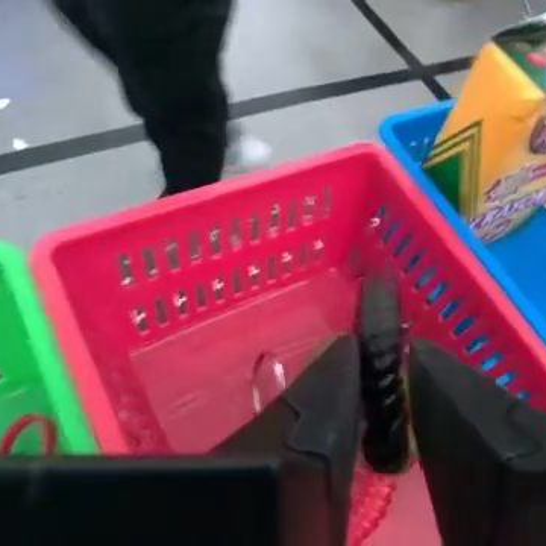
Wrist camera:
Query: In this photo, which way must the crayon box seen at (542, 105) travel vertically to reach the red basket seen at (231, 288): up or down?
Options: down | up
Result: down
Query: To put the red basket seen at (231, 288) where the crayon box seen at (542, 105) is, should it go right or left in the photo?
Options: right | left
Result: right
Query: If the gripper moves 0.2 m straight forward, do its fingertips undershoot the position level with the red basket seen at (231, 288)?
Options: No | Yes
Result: No
